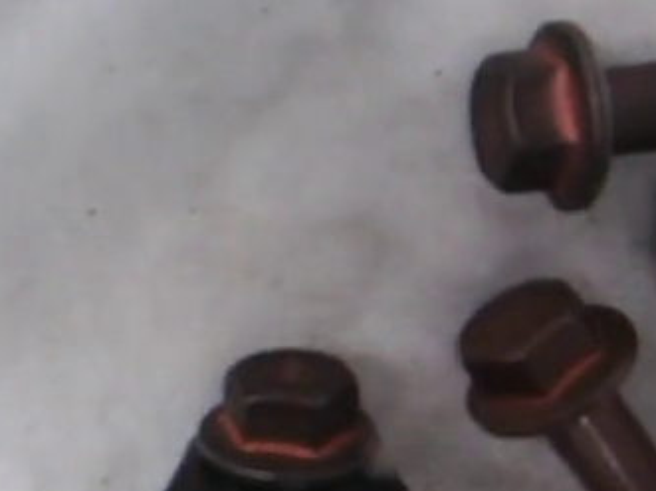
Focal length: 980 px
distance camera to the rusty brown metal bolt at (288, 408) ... 10.6 centimetres
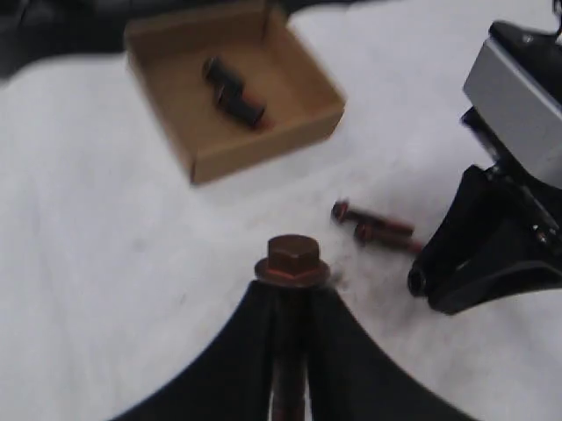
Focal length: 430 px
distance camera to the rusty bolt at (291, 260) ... 10.5 centimetres
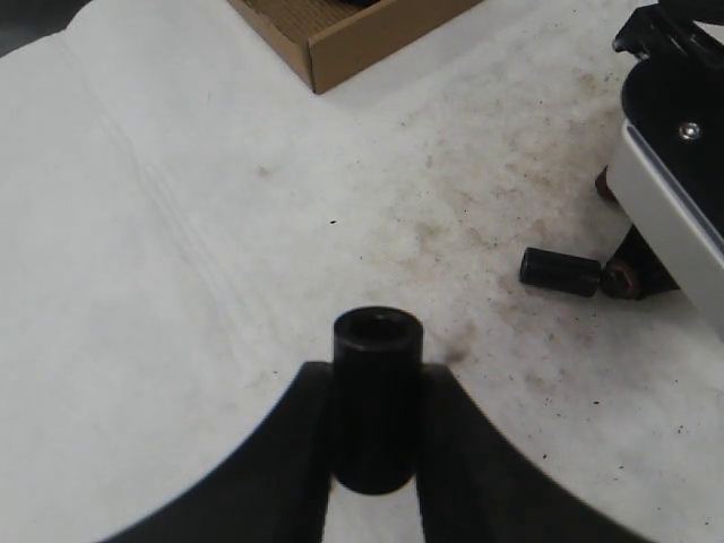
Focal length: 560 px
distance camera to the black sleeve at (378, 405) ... 10.4 centimetres
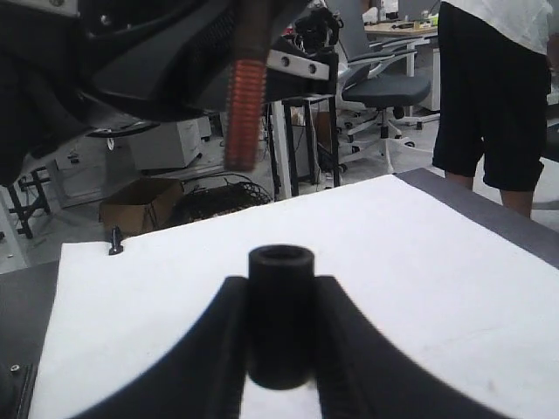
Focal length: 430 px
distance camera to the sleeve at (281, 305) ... 10.7 centimetres
